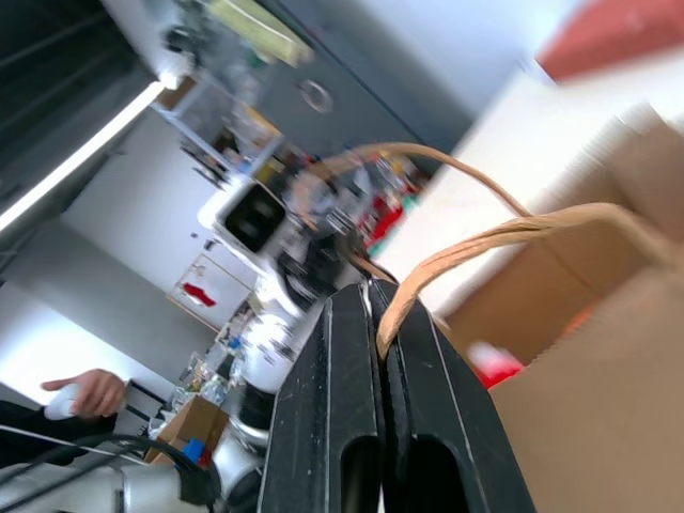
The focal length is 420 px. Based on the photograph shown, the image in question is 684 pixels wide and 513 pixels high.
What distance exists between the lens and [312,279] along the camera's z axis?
25.4cm

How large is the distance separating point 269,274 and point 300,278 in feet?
0.069

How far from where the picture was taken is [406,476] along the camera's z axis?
5.9cm

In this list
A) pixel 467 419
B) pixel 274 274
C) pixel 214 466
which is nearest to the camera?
pixel 467 419

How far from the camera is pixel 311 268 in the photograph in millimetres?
252

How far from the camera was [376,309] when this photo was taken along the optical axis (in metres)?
0.080

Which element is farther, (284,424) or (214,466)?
(214,466)

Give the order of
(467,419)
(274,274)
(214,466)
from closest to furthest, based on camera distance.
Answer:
1. (467,419)
2. (274,274)
3. (214,466)

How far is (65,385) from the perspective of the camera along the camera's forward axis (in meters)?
0.703

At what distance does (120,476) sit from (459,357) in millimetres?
352

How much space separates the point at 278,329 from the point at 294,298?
55 mm

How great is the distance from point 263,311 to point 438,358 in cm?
27.5

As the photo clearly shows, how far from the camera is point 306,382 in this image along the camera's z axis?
0.213 feet

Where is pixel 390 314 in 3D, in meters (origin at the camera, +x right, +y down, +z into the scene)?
(0.009, 0.010, 0.072)

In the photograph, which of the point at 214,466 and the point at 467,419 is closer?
the point at 467,419

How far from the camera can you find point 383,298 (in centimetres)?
8.1

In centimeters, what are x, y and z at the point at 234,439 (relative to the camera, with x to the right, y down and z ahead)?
(-8.8, 15.8, 36.0)

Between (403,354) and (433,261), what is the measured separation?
24 millimetres

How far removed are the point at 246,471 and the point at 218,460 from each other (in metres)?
0.033

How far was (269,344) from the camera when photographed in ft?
1.037

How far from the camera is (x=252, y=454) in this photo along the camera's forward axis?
1.145 feet

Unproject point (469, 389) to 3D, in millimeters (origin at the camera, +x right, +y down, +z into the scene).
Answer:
(20, 20, 63)

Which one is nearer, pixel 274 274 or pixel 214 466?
pixel 274 274
